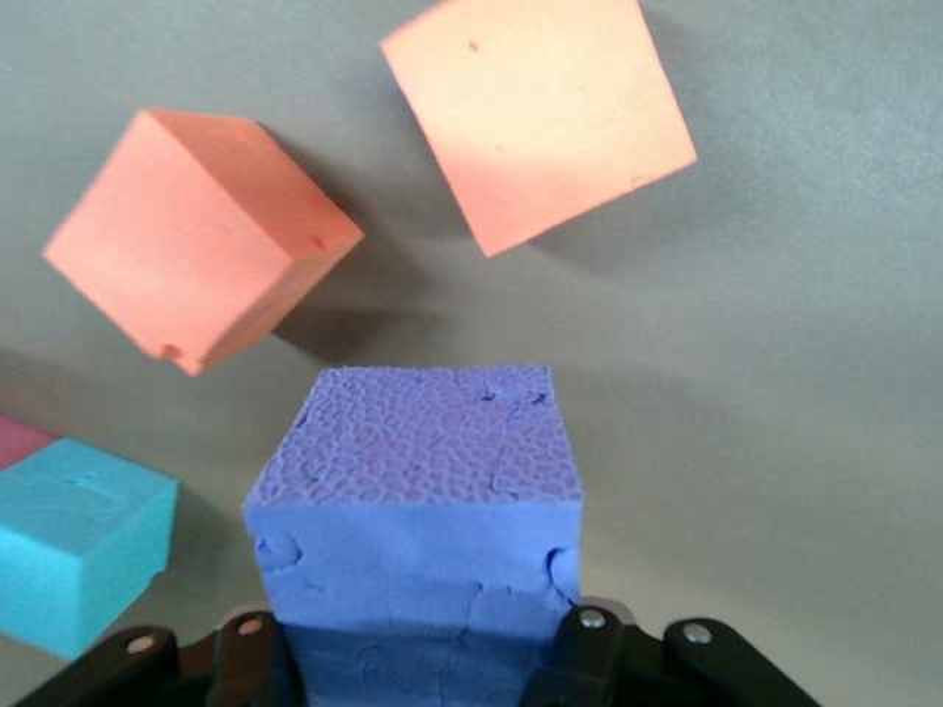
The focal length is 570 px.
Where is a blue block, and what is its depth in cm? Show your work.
Position in the image: (86, 516)
Opposite edges: (64, 657), (93, 448)
Size in pixels = sqrt((93 - 64)^2 + (657 - 448)^2) = 211 px
Physical size ≈ 9.0 cm
Distance from the camera = focal length * physical size / size in pixels = 570 * 9.0 / 211 = 24.3 cm
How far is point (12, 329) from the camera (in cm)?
26.0
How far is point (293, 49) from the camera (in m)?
0.202
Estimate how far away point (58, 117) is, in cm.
22.3
